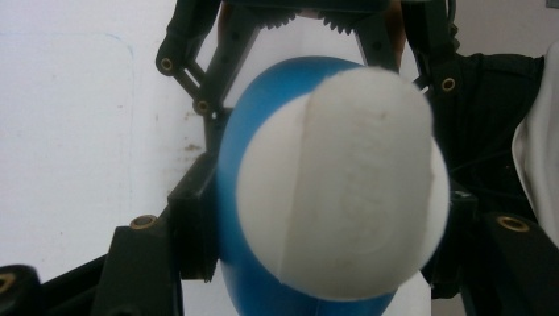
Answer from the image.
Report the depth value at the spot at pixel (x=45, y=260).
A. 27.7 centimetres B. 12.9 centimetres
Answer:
A.
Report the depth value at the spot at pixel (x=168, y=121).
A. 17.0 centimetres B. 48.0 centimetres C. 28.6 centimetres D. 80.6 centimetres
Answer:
C.
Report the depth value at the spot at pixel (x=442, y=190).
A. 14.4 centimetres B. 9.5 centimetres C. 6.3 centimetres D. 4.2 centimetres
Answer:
C.
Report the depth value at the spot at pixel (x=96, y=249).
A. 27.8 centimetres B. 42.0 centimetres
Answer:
A.
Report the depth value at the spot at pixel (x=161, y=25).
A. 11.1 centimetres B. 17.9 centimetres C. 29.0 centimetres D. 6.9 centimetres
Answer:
C.
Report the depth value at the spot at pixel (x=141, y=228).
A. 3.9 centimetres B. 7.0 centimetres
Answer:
B.
